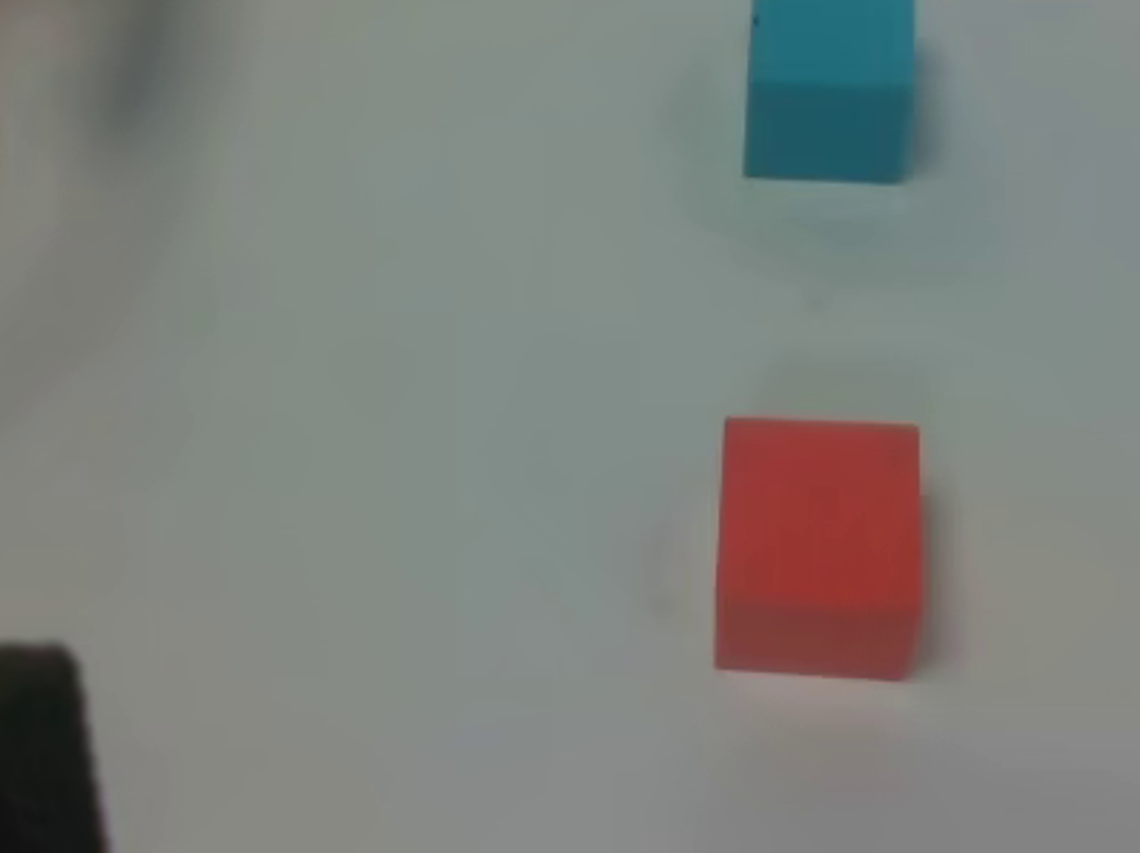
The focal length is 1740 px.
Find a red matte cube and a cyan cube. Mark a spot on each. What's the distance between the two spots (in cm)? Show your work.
Red matte cube: pixel (820, 565), depth: about 34.3 cm
Cyan cube: pixel (832, 64), depth: about 41.5 cm
Difference across the image: about 10.7 cm
Depth difference = 41.5 - 34.3 = 7.2 cm
Total distance = sqrt(difference across the image^2 + depth difference^2) = sqrt(10.7^2 + 7.2^2) = 12.9 cm
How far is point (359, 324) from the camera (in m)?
0.41
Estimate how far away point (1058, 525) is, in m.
0.38
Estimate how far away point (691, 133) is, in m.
0.45
